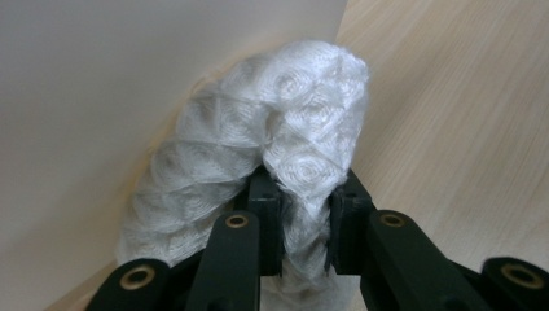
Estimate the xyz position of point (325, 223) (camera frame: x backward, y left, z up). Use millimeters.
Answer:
(-85, -15, -21)

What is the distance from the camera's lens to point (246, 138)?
0.09 m

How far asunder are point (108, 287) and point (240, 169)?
0.154ft

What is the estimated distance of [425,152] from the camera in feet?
0.58

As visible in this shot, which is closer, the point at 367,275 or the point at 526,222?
the point at 367,275

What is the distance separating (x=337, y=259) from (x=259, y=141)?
4.1 centimetres

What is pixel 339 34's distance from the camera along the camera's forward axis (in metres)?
0.21

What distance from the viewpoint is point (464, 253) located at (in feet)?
0.50

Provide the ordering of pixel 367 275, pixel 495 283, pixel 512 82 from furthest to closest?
1. pixel 512 82
2. pixel 367 275
3. pixel 495 283

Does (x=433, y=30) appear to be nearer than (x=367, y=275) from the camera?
No

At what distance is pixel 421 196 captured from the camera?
6.50 inches

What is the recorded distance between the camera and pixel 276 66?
8.3 cm

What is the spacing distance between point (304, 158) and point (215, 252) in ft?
0.12

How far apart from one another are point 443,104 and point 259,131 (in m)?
0.16

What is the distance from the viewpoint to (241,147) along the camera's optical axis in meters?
0.09

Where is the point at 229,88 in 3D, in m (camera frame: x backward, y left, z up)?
(-0.084, 0.013, 0.020)

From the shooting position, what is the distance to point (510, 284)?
0.05 m

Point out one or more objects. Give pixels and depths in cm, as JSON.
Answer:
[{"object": "crumpled white quilted cloth", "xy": [285, 117], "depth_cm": 8.2}]
